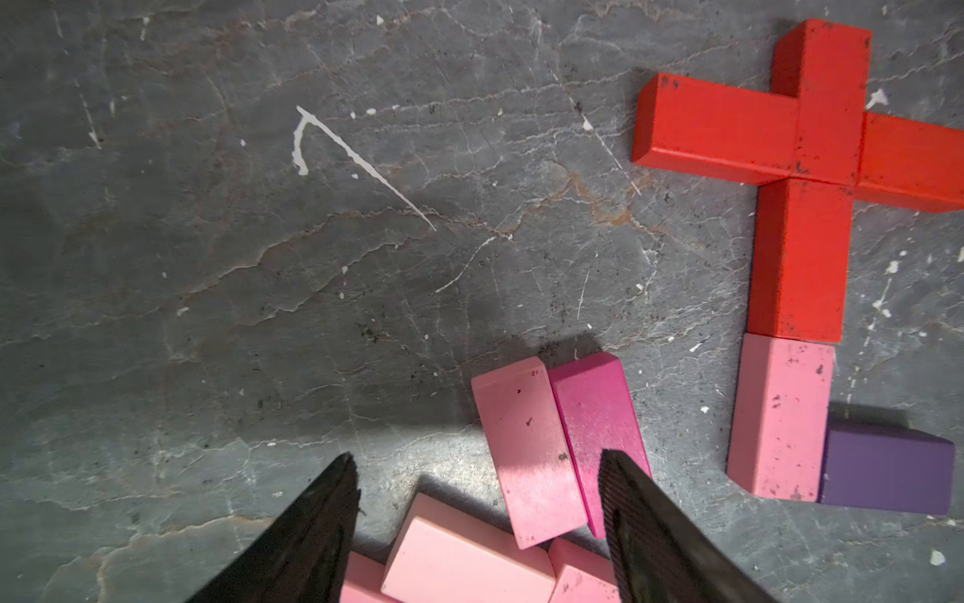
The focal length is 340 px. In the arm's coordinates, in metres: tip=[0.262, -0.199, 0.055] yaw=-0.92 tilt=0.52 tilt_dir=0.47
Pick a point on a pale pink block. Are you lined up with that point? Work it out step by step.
Pale pink block: at (513, 390)
Where the gripper would land: (470, 425)
Gap right in the image: about 0.016 m
Gap up in the image: about 0.017 m
Image right, in the arm's axes = (cos(yaw), sin(yaw)) = (cos(-0.92), sin(-0.92)) = (0.606, -0.796)
Image up, in the arm's axes = (-sin(yaw), cos(yaw)) = (0.796, 0.606)
Move = gap right * image right + gap up * image up = 0.016 * (0.606, -0.796) + 0.017 * (0.796, 0.606) = (0.023, -0.002) m
New position = tip + move = (0.262, -0.199) + (0.023, -0.002) = (0.285, -0.201) m
Length of the move = sqrt(0.023^2 + (-0.002)^2) = 0.023 m
Lined up (within 0.02 m)? 0.023 >= 0.02, so no
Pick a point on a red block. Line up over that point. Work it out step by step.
Red block: at (801, 241)
Where the gripper would land: (470, 425)
Gap right in the image: about 0.131 m
Gap up in the image: about 0.069 m
Image right, in the arm's axes = (cos(yaw), sin(yaw)) = (cos(-0.92), sin(-0.92)) = (0.606, -0.796)
Image up, in the arm's axes = (-sin(yaw), cos(yaw)) = (0.796, 0.606)
Move = gap right * image right + gap up * image up = 0.131 * (0.606, -0.796) + 0.069 * (0.796, 0.606) = (0.134, -0.062) m
New position = tip + move = (0.262, -0.199) + (0.134, -0.062) = (0.396, -0.261) m
Length of the move = sqrt(0.134^2 + (-0.062)^2) = 0.148 m
Already lined up (within 0.02 m)? 0.148 >= 0.02, so no
